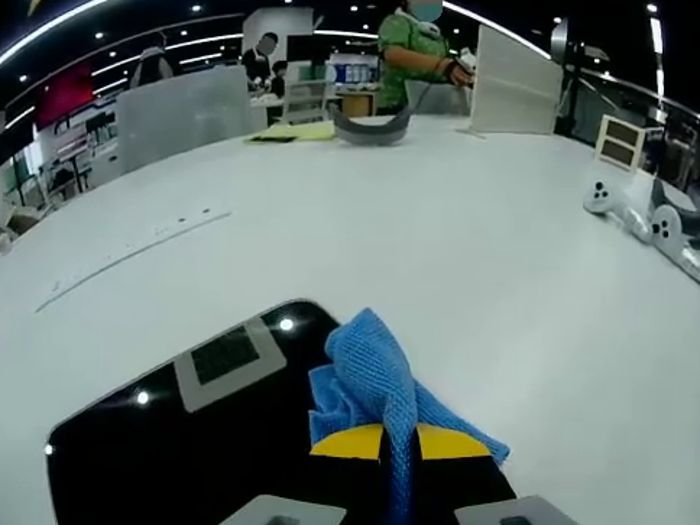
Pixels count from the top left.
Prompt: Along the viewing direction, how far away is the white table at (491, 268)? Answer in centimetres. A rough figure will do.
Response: It's about 23 centimetres away.

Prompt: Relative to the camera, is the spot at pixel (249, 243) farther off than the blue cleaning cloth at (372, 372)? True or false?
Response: true

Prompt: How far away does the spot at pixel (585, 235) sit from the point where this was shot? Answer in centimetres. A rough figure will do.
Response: The depth is 29 centimetres.

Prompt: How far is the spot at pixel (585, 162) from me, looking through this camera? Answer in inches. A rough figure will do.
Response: It's 27 inches away.

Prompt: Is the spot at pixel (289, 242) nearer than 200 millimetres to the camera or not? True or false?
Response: false

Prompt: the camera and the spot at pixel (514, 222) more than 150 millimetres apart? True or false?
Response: true

